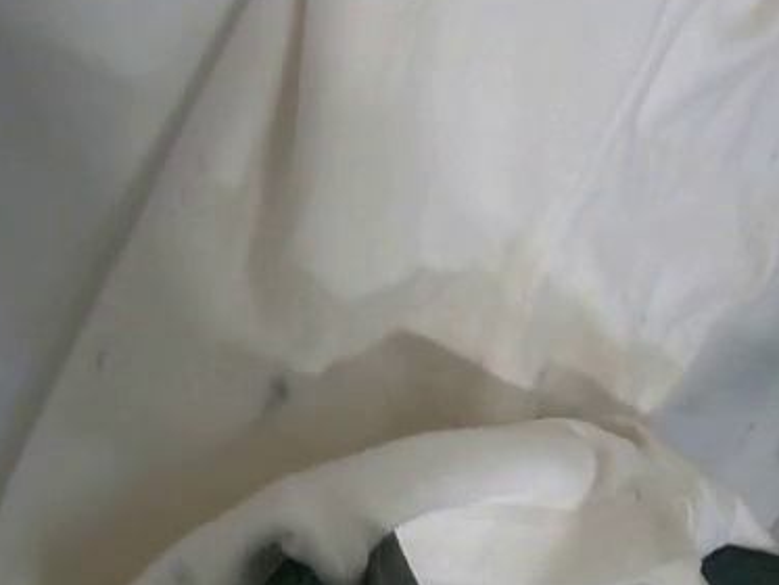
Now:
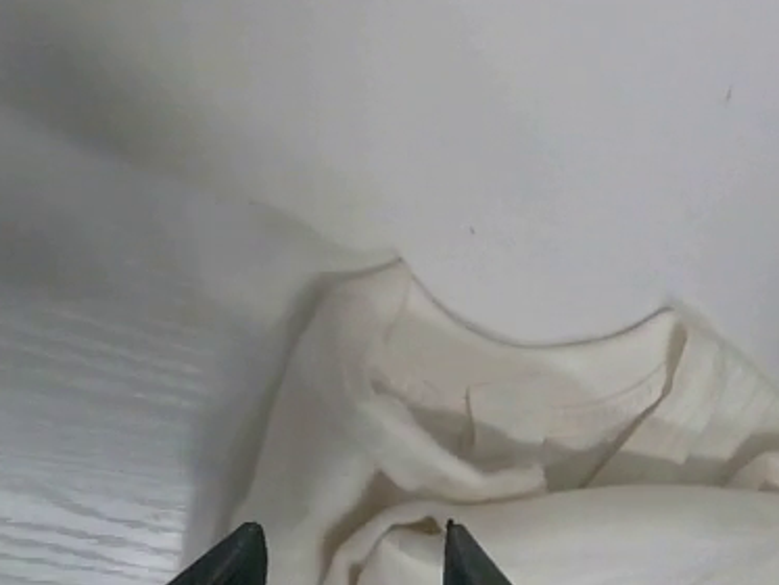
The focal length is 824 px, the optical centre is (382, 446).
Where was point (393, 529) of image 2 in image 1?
moved
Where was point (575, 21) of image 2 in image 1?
out of view
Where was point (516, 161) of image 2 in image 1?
out of view
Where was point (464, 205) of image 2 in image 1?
out of view
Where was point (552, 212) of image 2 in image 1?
out of view
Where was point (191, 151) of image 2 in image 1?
out of view
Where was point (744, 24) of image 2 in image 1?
out of view
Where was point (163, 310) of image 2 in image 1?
out of view
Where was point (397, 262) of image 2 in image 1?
out of view
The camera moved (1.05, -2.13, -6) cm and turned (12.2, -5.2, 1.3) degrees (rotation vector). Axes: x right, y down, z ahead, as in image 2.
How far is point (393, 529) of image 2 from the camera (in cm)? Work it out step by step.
In image 1: it moved, so can't triangulate
Estimated depth ≈ 22.7 cm
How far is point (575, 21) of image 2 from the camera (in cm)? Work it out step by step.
In image 1: out of view, so can't triangulate
Estimated depth ≈ 20.2 cm
